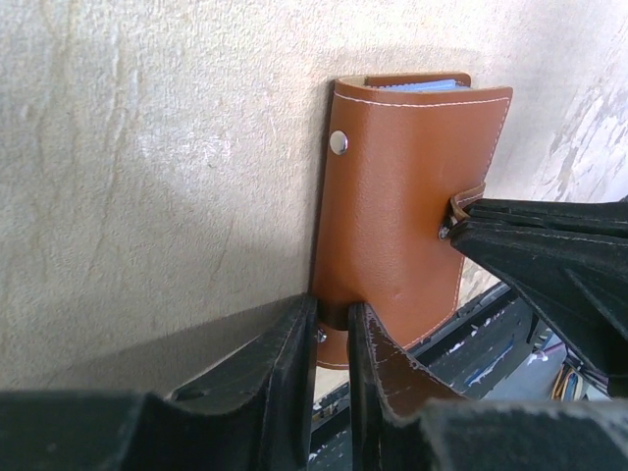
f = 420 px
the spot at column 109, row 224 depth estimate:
9.7 cm
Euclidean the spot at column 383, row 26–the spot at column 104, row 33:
7.6 cm
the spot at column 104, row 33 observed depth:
8.1 cm
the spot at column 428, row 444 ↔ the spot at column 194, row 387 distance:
5.4 cm
